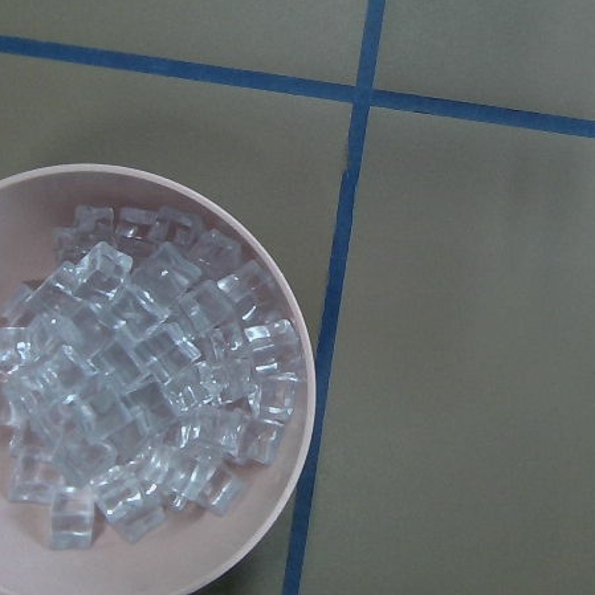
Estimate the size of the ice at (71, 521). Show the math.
Real size: about 2.9 cm
Edges: (71, 547), (73, 487)
Apparent size = sqrt((73 - 71)^2 + (547 - 487)^2) = 60 px
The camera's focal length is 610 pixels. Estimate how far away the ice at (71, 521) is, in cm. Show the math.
Distance from the camera = focal length * real size / apparent size = 610 * 2.9 / 60 = 29.5 cm
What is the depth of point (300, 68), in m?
0.364
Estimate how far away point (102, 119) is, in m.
0.364
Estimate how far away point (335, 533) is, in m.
0.371
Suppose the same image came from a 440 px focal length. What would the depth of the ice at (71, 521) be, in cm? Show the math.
Distance from the camera = focal length * real size / apparent size = 440 * 2.9 / 60 = 21.3 cm
